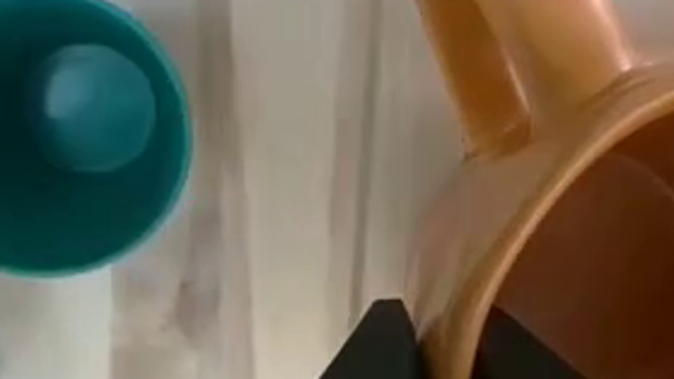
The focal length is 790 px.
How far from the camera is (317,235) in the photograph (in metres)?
0.338

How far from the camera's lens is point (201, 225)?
329mm

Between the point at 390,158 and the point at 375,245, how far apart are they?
0.038 metres

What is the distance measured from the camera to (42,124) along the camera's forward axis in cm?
31.1

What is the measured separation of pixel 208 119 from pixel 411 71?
87mm

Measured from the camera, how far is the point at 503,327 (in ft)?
0.311

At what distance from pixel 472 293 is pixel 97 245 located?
170 mm

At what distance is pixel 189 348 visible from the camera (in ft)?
1.103

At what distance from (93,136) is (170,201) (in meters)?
0.107

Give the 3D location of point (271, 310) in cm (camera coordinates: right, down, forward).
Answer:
(-2.7, 5.2, 34.0)

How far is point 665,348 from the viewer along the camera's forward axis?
0.151 meters

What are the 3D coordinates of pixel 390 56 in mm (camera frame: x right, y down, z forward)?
(23, -56, 331)

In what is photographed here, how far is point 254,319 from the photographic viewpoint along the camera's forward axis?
33.9 cm

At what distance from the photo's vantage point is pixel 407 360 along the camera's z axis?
0.277ft

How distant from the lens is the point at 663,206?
0.491 feet

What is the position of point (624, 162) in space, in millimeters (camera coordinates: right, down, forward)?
(55, -5, 148)

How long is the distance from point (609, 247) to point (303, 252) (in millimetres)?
201

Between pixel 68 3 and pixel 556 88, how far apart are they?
167 mm
